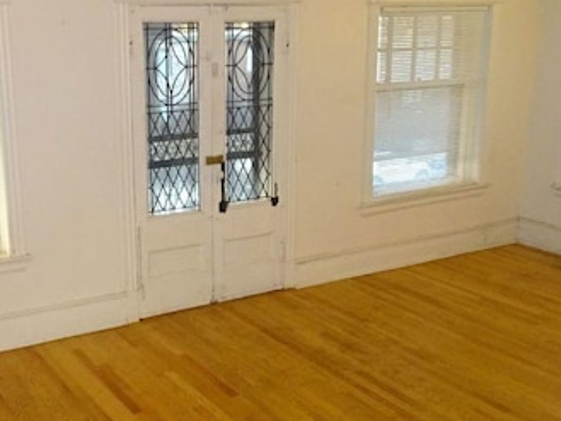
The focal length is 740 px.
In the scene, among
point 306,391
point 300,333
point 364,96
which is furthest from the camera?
point 364,96

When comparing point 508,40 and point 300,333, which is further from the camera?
point 508,40

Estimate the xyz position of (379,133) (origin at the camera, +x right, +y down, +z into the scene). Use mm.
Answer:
(775, -611, 6133)

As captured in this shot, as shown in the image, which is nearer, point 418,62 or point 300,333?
point 300,333

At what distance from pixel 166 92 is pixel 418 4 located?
2246 millimetres

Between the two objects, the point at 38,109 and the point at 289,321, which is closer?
the point at 38,109

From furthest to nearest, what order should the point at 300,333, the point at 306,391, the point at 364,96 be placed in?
1. the point at 364,96
2. the point at 300,333
3. the point at 306,391

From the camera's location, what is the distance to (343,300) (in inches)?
220

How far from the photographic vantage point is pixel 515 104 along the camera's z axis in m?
6.88

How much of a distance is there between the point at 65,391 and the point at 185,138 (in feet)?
6.25

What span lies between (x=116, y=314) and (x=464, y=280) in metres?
2.82

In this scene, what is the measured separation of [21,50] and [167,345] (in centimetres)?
202

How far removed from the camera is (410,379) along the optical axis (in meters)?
4.36

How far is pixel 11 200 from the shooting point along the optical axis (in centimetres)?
436

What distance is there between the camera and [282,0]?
5251mm

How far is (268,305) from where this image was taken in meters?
5.42

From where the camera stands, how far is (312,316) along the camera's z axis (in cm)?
527

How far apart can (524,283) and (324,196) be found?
171 centimetres

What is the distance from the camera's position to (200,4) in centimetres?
489

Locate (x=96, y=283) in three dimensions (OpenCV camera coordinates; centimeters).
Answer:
(-122, 49, 482)

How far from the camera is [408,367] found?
14.8 feet

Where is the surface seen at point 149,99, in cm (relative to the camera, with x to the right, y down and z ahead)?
(-87, -73, 485)

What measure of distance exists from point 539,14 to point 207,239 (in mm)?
3623
